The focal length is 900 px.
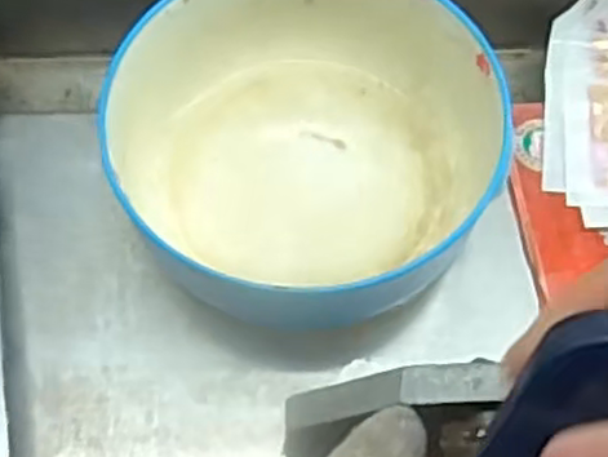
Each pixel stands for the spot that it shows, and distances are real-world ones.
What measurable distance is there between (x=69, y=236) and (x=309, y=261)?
0.348 feet

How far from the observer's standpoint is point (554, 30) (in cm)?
43.4

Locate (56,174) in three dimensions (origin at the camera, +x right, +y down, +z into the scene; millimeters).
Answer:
(-113, -24, 409)

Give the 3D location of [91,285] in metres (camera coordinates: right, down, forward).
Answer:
(-0.091, 0.024, 0.382)

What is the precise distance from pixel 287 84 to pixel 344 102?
28 mm

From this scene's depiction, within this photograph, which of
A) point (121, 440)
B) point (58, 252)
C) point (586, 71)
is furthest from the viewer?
point (586, 71)

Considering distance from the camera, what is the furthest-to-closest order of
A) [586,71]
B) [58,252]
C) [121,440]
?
[586,71] > [58,252] > [121,440]

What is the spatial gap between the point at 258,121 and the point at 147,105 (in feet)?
0.168

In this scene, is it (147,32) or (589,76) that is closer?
(147,32)

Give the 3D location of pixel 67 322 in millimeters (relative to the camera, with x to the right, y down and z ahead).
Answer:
(-98, 39, 373)

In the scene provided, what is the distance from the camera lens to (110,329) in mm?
373

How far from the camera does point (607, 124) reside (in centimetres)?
41.4

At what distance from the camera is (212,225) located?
394 millimetres

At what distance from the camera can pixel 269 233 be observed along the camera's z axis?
1.293ft

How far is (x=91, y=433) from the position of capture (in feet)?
1.157

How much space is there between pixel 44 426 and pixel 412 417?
190 millimetres

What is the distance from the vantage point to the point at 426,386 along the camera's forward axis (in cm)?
22.1

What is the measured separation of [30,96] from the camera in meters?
0.458

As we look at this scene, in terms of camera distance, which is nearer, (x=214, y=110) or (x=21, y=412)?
(x=21, y=412)

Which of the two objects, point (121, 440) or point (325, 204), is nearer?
point (121, 440)

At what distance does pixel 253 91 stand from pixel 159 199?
6.9 centimetres

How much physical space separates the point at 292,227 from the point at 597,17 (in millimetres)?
178

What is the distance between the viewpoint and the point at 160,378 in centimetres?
36.4
